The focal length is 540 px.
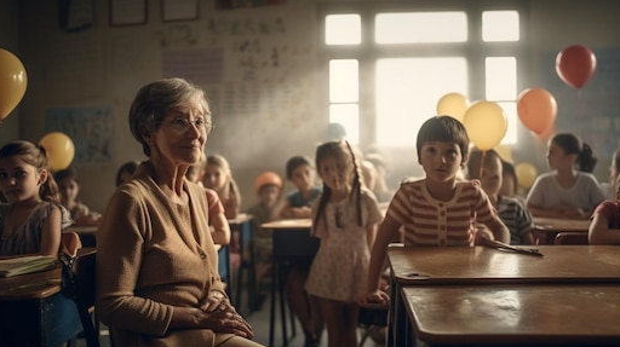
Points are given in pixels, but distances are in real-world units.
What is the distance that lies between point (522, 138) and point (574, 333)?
4.78 m

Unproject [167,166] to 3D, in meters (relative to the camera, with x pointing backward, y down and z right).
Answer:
(-1.53, -0.02, -0.40)

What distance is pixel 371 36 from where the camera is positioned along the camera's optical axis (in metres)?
5.49

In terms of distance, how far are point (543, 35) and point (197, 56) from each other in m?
3.48

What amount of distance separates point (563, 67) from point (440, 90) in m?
1.25

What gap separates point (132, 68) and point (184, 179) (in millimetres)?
4570

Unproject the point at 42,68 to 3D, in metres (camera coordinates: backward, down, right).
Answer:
(-5.94, -1.13, -2.86)

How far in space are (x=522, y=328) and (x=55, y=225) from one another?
1.71 m

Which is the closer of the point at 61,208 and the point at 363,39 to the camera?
the point at 61,208

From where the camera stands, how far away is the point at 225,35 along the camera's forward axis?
18.4ft

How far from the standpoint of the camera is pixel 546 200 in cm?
367

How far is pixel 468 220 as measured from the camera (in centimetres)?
199

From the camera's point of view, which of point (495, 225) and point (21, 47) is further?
point (21, 47)

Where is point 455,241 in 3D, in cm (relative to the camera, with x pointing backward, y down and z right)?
(-198, 25, 54)

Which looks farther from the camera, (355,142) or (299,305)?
(355,142)

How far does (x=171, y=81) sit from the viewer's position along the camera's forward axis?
1.50 m

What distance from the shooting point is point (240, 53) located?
5.59m

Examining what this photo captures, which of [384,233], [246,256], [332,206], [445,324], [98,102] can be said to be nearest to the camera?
[445,324]

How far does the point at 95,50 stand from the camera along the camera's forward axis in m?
5.83

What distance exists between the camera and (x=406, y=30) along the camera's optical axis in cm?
547

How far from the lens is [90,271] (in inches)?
53.0

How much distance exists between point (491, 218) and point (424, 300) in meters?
1.01

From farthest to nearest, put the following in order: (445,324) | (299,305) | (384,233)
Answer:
(299,305) → (384,233) → (445,324)
